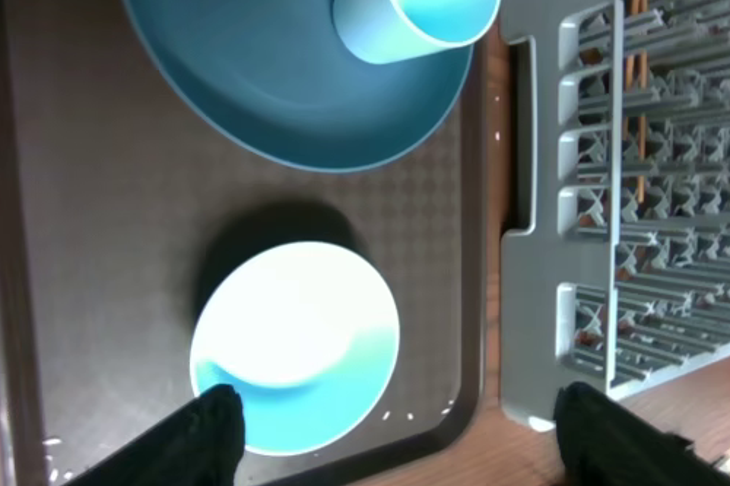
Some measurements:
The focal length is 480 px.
Toward the blue plate at (x=329, y=113) in the image: is the cup moved up or down?
1) down 2) up
Answer:
1)
Is the cup right or left of the gripper's fingertips from this viewpoint?
1) right 2) left
Answer:
1)
Are the gripper's fingertips right or left of the blue plate at (x=329, y=113) from this viewpoint?
1) left 2) right
Answer:
2)
